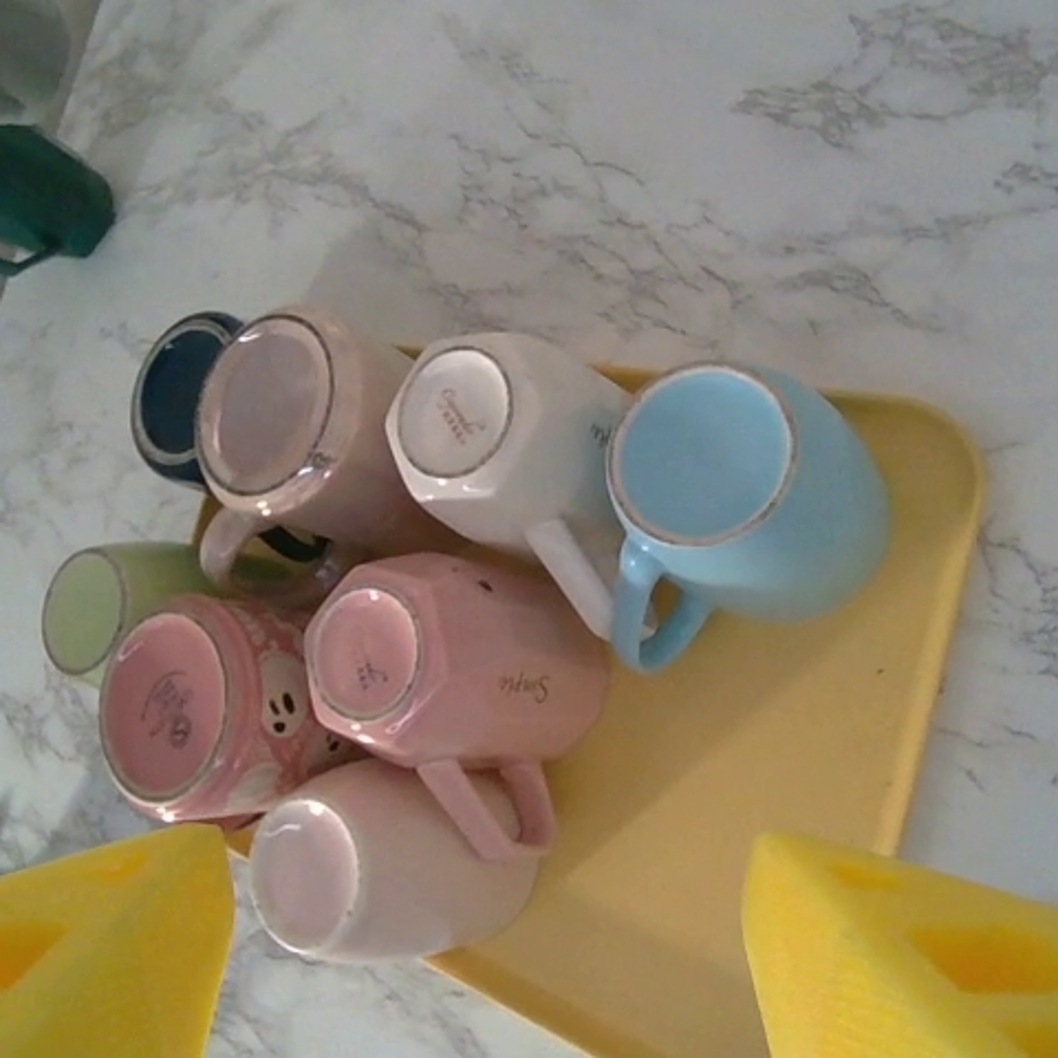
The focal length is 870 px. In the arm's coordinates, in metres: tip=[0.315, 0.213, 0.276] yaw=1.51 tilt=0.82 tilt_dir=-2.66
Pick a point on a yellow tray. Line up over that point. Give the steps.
Yellow tray: pixel (812, 730)
Going straight down, the gripper lands at: (841, 793)
Offset right in the picture ~ -0.008 m
Offset up in the picture ~ 0.023 m
Picture right, in the arm's axes = (cos(yaw), sin(yaw)) = (cos(1.51), sin(1.51)) = (0.061, 0.998)
Picture up, in the arm's axes = (-sin(yaw), cos(yaw)) = (-0.998, 0.061)
Move = offset right * picture right + offset up * picture up = -0.008 * (0.061, 0.998) + 0.023 * (-0.998, 0.061) = (-0.023, -0.007) m
Target = tip + move = (0.315, 0.213) + (-0.023, -0.007) = (0.292, 0.206) m
Distance to move = sqrt((-0.023)**2 + (-0.007)**2) = 0.024 m
Already lined up (within 0.02 m)? 0.024 >= 0.02, so no
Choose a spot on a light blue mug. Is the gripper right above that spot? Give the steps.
Light blue mug: pixel (746, 499)
Going straight down, the gripper lands at: (841, 793)
Offset right in the picture ~ -0.004 m
Offset up in the picture ~ 0.083 m
Picture right, in the arm's axes = (cos(yaw), sin(yaw)) = (cos(1.51), sin(1.51)) = (0.061, 0.998)
Picture up, in the arm's axes = (-sin(yaw), cos(yaw)) = (-0.998, 0.061)
Move = offset right * picture right + offset up * picture up = -0.004 * (0.061, 0.998) + 0.083 * (-0.998, 0.061) = (-0.083, 0.001) m
Target = tip + move = (0.315, 0.213) + (-0.083, 0.001) = (0.232, 0.214) m
Distance to move = sqrt((-0.083)**2 + 0.001**2) = 0.083 m
Lined up (within 0.02 m)? 0.083 >= 0.02, so no
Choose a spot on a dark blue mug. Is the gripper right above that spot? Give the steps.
Dark blue mug: pixel (170, 384)
Going straight down, the gripper lands at: (841, 793)
Offset right in the picture ~ -0.271 m
Offset up in the picture ~ 0.184 m
Picture right, in the arm's axes = (cos(yaw), sin(yaw)) = (cos(1.51), sin(1.51)) = (0.061, 0.998)
Picture up, in the arm's axes = (-sin(yaw), cos(yaw)) = (-0.998, 0.061)
Move = offset right * picture right + offset up * picture up = -0.271 * (0.061, 0.998) + 0.184 * (-0.998, 0.061) = (-0.200, -0.259) m
Target = tip + move = (0.315, 0.213) + (-0.200, -0.259) = (0.115, -0.046) m
Distance to move = sqrt((-0.200)**2 + (-0.259)**2) = 0.327 m
Lined up (within 0.02 m)? 0.327 >= 0.02, so no
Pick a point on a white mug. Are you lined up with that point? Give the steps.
White mug: pixel (483, 433)
Going straight down, the gripper lands at: (841, 793)
Offset right in the picture ~ -0.085 m
Offset up in the picture ~ 0.116 m
Picture right, in the arm's axes = (cos(yaw), sin(yaw)) = (cos(1.51), sin(1.51)) = (0.061, 0.998)
Picture up, in the arm's axes = (-sin(yaw), cos(yaw)) = (-0.998, 0.061)
Move = offset right * picture right + offset up * picture up = -0.085 * (0.061, 0.998) + 0.116 * (-0.998, 0.061) = (-0.121, -0.078) m
Target = tip + move = (0.315, 0.213) + (-0.121, -0.078) = (0.194, 0.135) m
Distance to move = sqrt((-0.121)**2 + (-0.078)**2) = 0.144 m
Lined up (within 0.02 m)? 0.144 >= 0.02, so no
